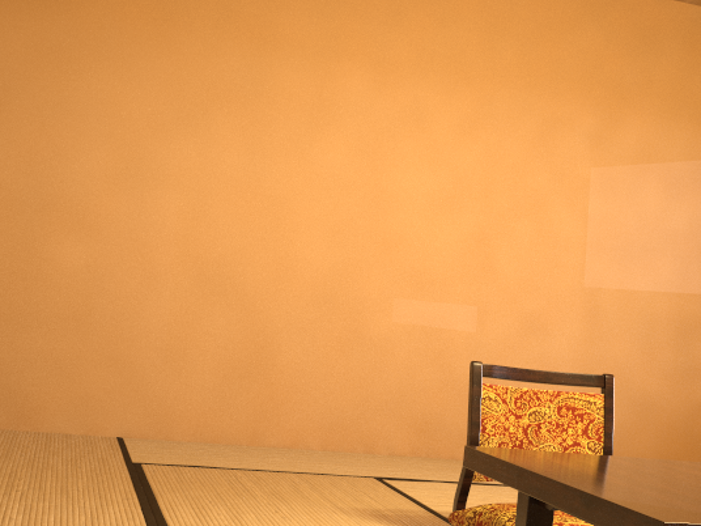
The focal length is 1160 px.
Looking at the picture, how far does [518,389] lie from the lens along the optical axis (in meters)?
3.54

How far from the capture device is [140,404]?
5364 millimetres

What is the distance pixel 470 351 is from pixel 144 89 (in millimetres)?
1978

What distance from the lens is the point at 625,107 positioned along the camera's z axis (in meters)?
5.96

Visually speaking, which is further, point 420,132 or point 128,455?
point 420,132

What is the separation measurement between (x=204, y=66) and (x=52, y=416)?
67.8 inches

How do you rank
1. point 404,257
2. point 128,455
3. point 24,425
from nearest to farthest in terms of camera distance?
point 128,455
point 24,425
point 404,257

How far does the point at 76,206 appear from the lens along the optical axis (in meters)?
5.32

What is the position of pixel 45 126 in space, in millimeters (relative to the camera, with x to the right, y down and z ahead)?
(-1337, -602, 5301)

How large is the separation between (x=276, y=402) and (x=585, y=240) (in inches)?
69.9

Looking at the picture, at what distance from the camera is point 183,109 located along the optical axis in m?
5.44

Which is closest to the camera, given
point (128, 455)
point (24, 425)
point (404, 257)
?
point (128, 455)

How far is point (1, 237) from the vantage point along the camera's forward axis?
5247 millimetres

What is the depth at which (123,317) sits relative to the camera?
536 cm

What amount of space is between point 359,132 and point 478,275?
3.00 ft

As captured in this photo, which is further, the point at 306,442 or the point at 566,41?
the point at 566,41

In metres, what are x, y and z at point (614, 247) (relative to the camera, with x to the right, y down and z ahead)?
(1.37, -0.08, 5.93)

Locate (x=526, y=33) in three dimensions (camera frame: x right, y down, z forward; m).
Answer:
(0.89, -1.16, 5.84)

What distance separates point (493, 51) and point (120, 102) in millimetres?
1826

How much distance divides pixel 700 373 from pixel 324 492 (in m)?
2.67

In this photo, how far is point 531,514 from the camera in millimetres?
2647

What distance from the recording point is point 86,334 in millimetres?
5317

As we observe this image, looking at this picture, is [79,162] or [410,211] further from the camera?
[410,211]
